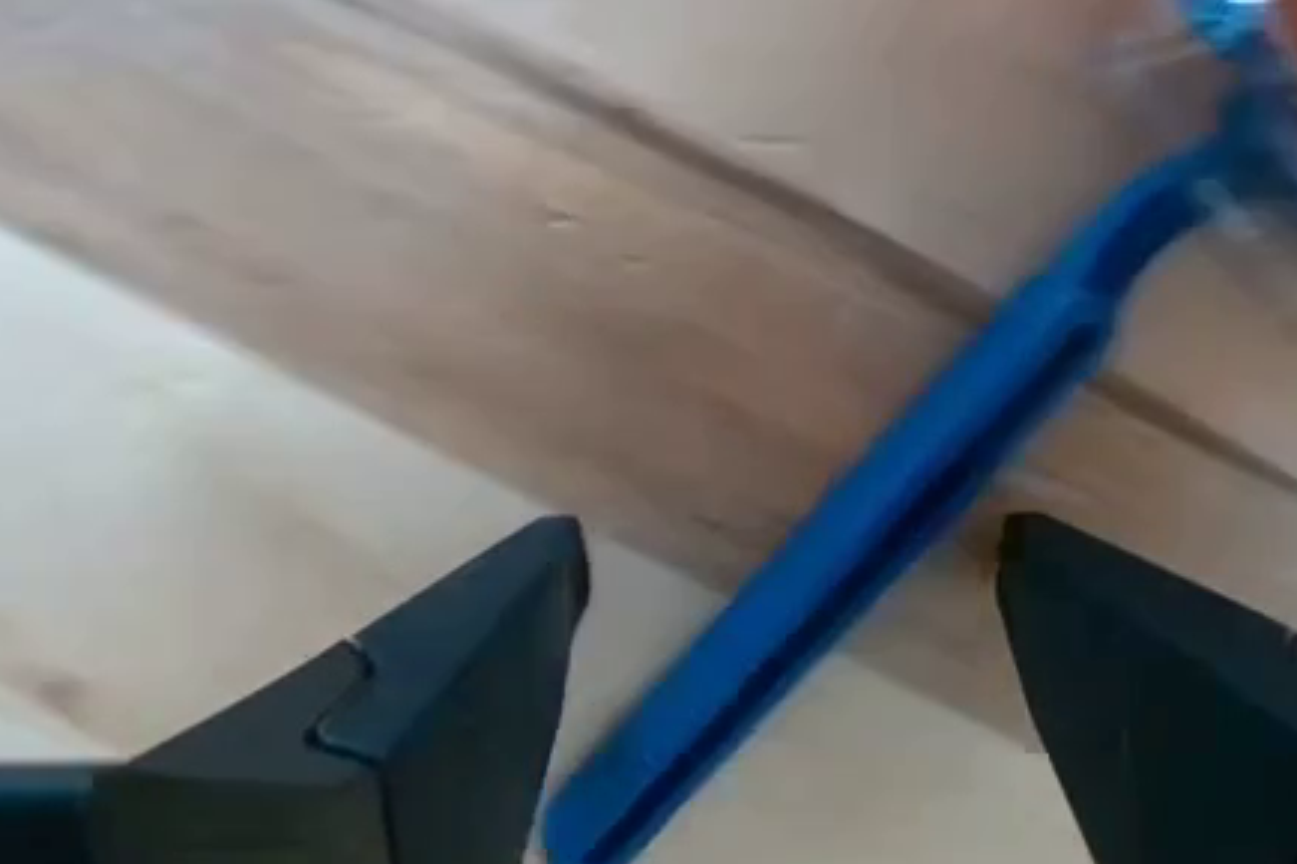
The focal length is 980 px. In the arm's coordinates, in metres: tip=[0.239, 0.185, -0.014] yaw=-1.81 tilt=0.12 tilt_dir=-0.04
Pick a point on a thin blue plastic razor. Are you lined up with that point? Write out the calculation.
Thin blue plastic razor: at (933, 491)
Where the gripper would land: (805, 551)
Offset right in the image ≈ 0.012 m
Offset up in the image ≈ 0.010 m
Image right, in the arm's axes = (cos(yaw), sin(yaw)) = (cos(-1.81), sin(-1.81)) = (-0.237, -0.972)
Image up, in the arm's axes = (-sin(yaw), cos(yaw)) = (0.972, -0.237)
Move = offset right × image right + offset up × image up = 0.012 × (-0.237, -0.972) + 0.010 × (0.972, -0.237) = (0.007, -0.014) m
Goal = tip + move = (0.239, 0.185) + (0.007, -0.014) = (0.246, 0.171) m
Length of the move = √(0.007² + (-0.014)²) = 0.016 m
Lined up (within 0.02 m)? 0.016 < 0.02, so yes
